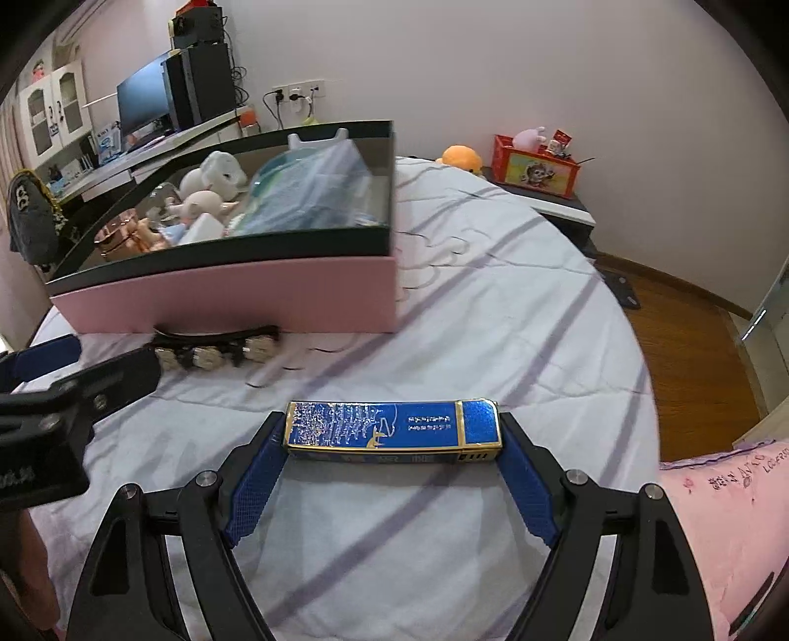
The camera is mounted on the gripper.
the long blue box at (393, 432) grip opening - 2 cm.
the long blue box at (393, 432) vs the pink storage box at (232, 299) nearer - The long blue box.
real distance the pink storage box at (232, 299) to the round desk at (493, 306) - 14 cm.
